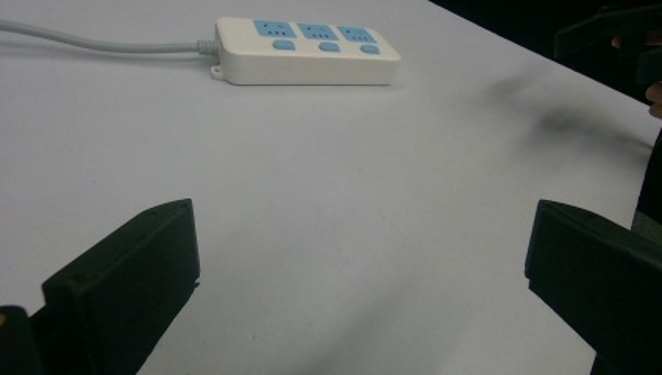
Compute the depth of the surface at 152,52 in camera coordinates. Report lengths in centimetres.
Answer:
The camera is 27.2 cm from the surface at 152,52.
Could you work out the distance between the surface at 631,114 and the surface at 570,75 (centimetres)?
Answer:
Close to 9.4 cm.
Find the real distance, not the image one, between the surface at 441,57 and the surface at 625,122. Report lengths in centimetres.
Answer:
Just about 23.8 cm.
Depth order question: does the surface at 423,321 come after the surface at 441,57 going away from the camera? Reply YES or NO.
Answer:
NO
